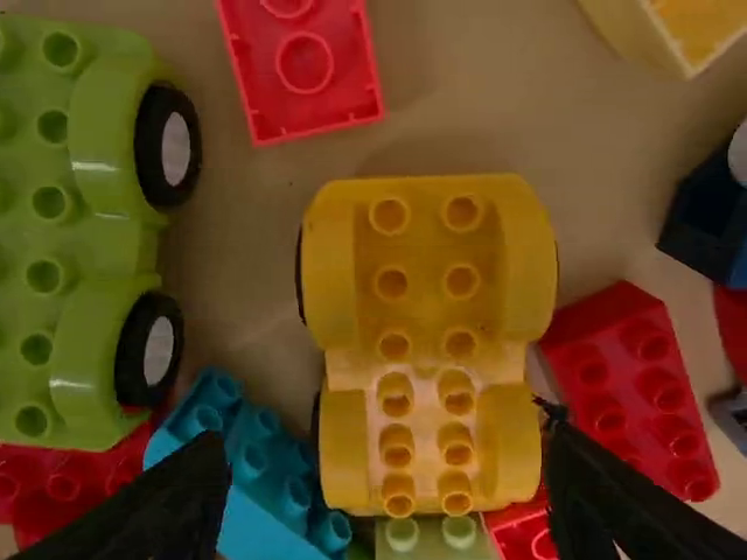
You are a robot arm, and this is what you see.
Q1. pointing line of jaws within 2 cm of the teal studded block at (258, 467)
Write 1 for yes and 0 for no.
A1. 0

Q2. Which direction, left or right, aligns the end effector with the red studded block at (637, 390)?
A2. right

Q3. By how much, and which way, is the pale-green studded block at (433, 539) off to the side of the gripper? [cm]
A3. 1.4 cm right

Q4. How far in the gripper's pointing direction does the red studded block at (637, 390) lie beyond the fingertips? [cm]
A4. 2.7 cm

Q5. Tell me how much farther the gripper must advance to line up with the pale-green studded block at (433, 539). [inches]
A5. 0.5 in

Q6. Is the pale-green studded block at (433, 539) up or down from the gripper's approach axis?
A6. down

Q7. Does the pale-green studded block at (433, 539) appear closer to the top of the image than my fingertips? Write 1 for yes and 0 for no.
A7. 0

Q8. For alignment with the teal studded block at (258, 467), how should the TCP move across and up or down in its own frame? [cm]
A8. 3.4 cm left, 2.4 cm down

